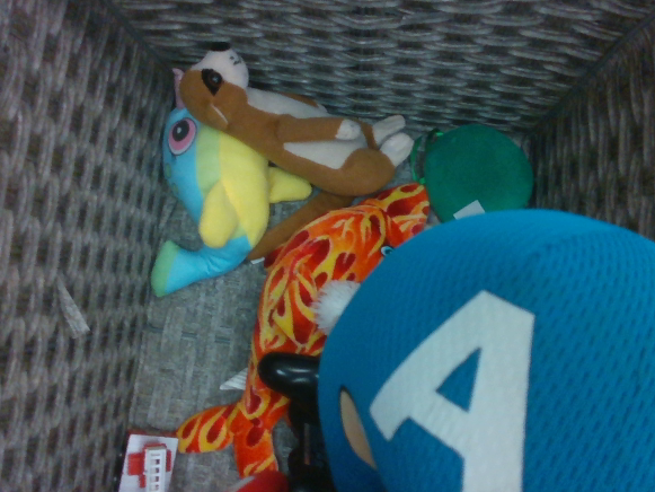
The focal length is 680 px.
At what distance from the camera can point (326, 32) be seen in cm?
48.5

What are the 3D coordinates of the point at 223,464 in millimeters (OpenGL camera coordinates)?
(-95, -201, -633)

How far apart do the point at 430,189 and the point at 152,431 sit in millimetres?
337

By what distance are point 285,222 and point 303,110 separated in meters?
0.109

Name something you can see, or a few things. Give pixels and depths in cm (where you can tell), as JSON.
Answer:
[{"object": "brown dog plush", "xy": [280, 128], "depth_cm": 54.6}, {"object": "green disc", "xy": [470, 166], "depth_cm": 60.3}, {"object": "yellow-blue fish plush", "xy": [219, 200], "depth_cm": 57.4}, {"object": "orange flame-patterned toy", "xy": [302, 314]}]

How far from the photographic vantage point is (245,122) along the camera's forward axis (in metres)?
0.545

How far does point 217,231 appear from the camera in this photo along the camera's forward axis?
22.92 inches

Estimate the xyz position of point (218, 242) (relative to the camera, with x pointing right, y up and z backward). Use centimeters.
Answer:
(-9.4, 0.3, -58.6)

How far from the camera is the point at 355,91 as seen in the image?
0.584m

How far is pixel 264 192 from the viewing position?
0.598 m

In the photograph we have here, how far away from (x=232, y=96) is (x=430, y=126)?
20.3cm

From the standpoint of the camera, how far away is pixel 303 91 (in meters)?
0.598

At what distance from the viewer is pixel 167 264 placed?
622 millimetres

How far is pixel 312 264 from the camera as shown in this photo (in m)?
0.553

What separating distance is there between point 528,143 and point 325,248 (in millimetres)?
225
